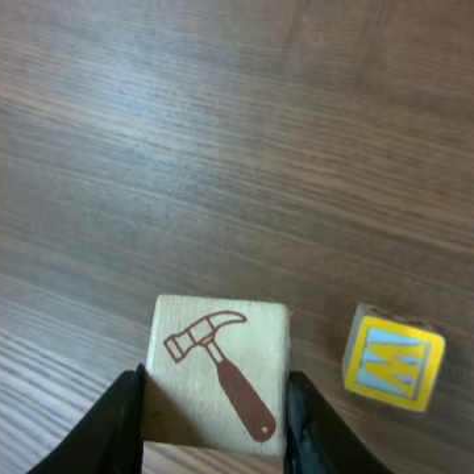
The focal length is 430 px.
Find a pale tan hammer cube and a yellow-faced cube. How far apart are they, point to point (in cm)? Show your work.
Pale tan hammer cube: pixel (216, 366), depth: about 8.9 cm
Yellow-faced cube: pixel (395, 350), depth: about 15.9 cm
Difference across the image: about 6.9 cm
Depth difference = 15.9 - 8.9 = 7.0 cm
Distance = sqrt(difference across the image^2 + depth difference^2) = sqrt(6.9^2 + 7.0^2) = 9.8 cm
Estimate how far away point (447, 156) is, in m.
0.181
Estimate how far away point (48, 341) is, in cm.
23.5
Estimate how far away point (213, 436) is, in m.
0.084
